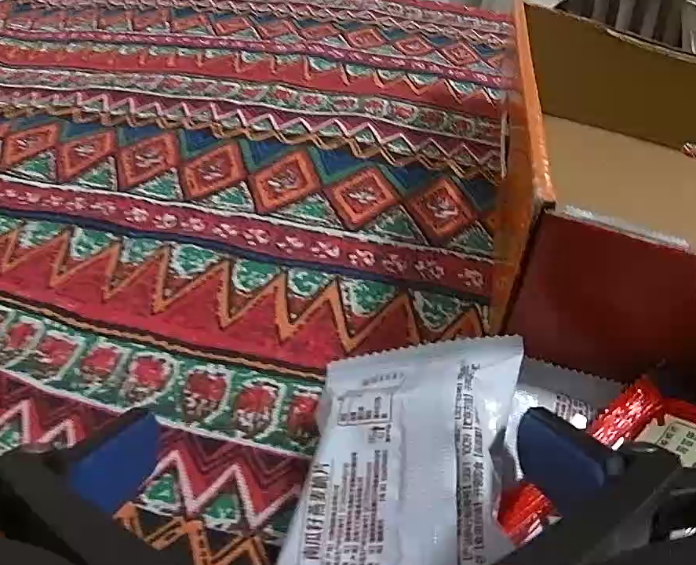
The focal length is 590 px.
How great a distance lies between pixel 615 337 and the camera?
0.17 meters

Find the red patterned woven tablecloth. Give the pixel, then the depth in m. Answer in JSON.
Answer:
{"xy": [156, 185], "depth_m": 0.258}

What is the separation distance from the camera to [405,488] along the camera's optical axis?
0.461ft

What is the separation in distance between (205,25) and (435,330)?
1.107ft

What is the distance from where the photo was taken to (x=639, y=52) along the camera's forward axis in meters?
0.30

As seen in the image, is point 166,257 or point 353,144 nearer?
point 166,257

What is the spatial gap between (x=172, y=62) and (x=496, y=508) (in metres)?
0.34

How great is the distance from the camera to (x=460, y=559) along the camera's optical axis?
0.12 metres

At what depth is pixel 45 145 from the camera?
0.27m

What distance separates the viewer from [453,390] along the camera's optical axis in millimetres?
155

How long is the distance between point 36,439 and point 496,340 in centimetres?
14.3

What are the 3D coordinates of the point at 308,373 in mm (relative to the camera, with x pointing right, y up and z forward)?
(-13, -30, 188)

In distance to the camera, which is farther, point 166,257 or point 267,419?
point 166,257

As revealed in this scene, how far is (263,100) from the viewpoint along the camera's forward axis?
12.77 inches

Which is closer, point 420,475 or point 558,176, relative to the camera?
point 420,475

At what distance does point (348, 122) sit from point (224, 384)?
0.18 meters

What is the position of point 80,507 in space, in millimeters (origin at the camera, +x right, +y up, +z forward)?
(-38, -33, 74)

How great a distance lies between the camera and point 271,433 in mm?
171
